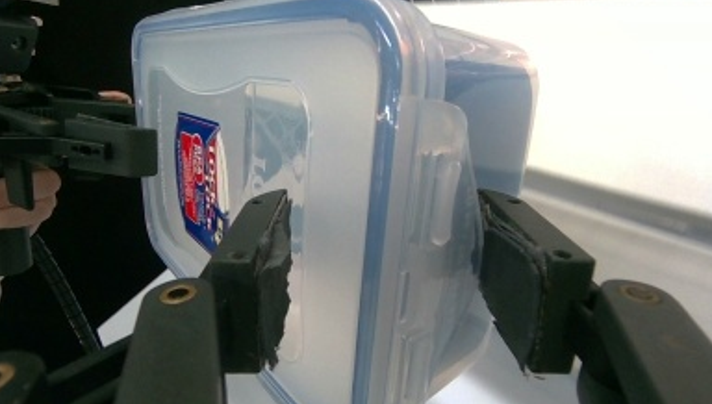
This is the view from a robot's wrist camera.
What's the straight distance from the container at <327, 134> over to the spot at pixel <408, 304> in m?
0.041 m
What's the straight distance from the spot at pixel <495, 223> over to the spot at pixel <110, 43> in m?
1.161 m
What's the straight distance from the spot at pixel <683, 264> over to the spot at pixel <547, 80> in m?
0.221 m
What's the straight distance from the spot at pixel <384, 152> over to the spot at pixel <445, 208> in m?
0.017 m
Is the container at <327, 134> less than 0.2 m away from where the picture was taken? Answer yes or no.
yes
